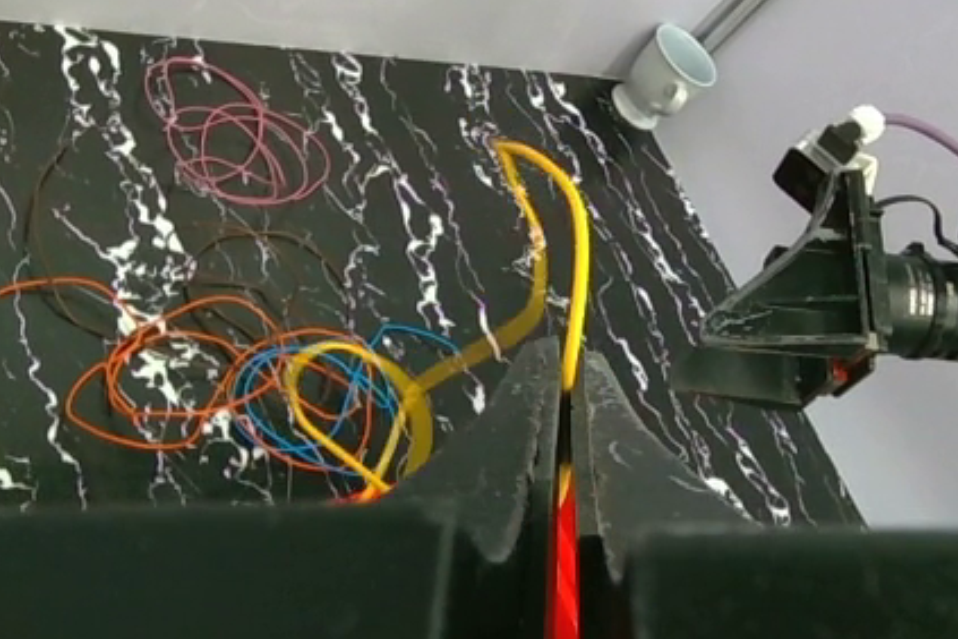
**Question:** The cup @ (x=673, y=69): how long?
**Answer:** Approximately 12 cm

